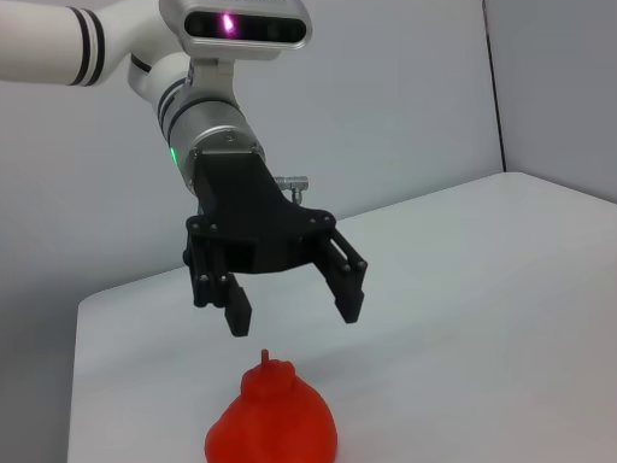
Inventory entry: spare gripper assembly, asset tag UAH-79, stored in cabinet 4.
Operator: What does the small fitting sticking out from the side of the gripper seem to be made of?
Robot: Shiny metal
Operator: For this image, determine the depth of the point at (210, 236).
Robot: 0.406 meters.
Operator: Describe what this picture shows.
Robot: A white robot arm with a black two-fingered gripper hangs above a rounded red object on a white surface.
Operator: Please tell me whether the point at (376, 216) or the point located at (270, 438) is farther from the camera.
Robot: The point at (376, 216).
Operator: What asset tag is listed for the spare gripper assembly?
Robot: The asset tag is UAH-79.
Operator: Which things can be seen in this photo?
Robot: Robot arm, black gripper, camera, red object, white table
